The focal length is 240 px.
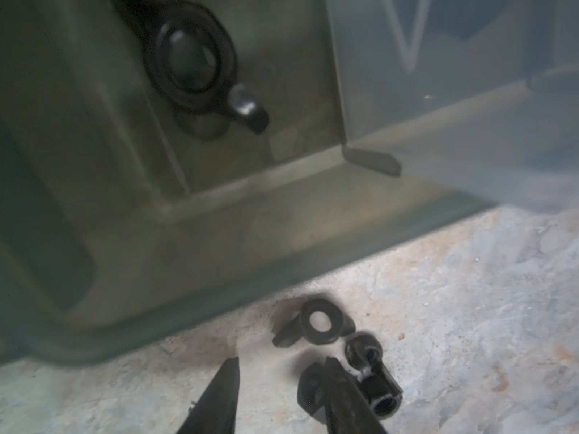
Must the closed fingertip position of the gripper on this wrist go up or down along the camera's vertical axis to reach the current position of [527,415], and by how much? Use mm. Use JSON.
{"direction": "down", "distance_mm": 72}

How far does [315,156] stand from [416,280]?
6.9 centimetres

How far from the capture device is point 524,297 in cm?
12.5

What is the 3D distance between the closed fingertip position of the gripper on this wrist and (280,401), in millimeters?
32

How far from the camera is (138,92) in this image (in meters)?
0.06

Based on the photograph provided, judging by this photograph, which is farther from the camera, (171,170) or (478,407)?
(478,407)

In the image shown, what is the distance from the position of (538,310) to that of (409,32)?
148 mm

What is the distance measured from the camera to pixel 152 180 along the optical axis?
0.224 ft

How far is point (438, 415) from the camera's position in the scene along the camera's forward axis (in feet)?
0.47

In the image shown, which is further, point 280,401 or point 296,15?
point 280,401

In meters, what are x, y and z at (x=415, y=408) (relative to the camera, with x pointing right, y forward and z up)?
(0.072, 0.136, -0.103)

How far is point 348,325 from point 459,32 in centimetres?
9.9

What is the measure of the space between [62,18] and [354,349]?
5.16 inches

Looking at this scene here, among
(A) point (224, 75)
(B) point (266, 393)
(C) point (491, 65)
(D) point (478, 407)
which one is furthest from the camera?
(D) point (478, 407)

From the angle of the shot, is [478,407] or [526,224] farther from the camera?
[478,407]

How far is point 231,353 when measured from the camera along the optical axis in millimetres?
96

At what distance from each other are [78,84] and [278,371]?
0.11 metres

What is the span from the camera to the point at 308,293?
0.10 meters

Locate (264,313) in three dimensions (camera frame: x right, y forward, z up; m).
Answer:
(-0.010, 0.093, -0.036)

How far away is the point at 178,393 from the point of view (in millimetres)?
96

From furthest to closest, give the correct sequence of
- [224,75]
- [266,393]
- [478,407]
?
[478,407], [266,393], [224,75]

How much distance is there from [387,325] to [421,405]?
6.8 centimetres

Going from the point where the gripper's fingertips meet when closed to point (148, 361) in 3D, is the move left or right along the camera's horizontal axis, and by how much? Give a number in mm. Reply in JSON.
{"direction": "left", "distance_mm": 50}

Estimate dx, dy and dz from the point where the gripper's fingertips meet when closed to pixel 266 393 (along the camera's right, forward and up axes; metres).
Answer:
(-0.007, 0.016, -0.020)

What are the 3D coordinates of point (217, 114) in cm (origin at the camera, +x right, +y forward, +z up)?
(-2.0, 6.8, 2.6)

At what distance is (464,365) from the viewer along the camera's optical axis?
5.23 inches

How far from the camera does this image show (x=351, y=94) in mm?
74
